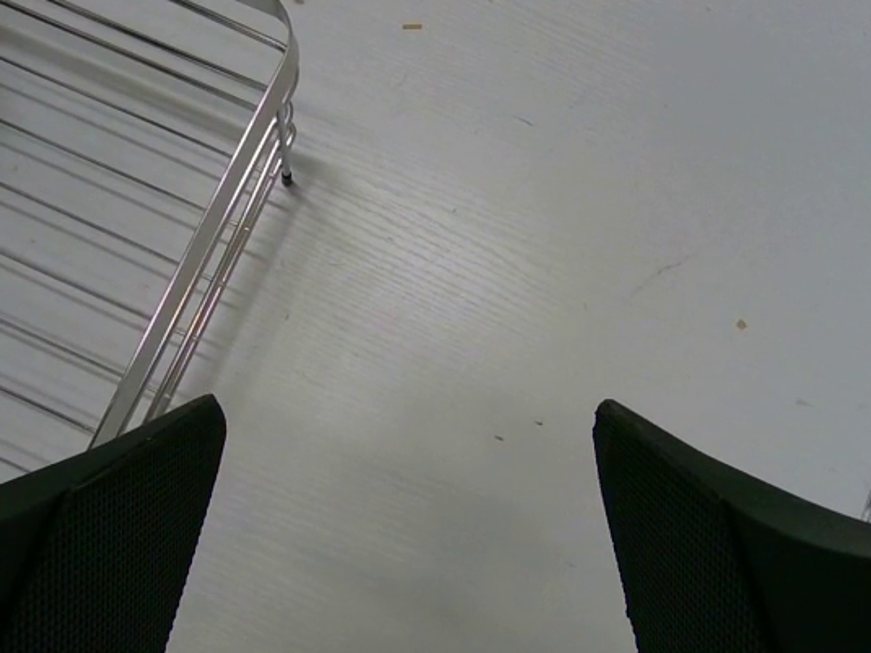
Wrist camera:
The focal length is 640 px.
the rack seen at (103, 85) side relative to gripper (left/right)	Left.
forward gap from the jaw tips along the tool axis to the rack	9.8 in.
